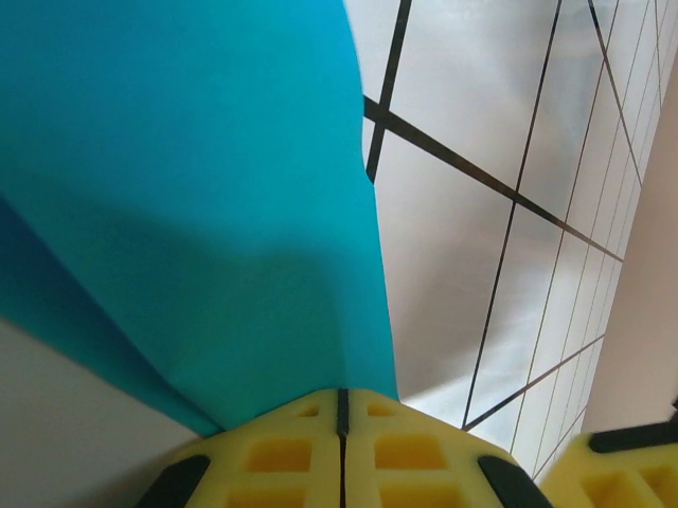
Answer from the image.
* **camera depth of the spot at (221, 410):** 7.1 centimetres
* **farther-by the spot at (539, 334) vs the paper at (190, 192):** 19.4 centimetres
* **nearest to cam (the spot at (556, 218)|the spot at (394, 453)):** the spot at (394, 453)
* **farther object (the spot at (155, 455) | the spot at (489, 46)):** the spot at (489, 46)
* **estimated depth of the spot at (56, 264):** 4.8 centimetres
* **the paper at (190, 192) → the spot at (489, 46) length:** 10.7 centimetres
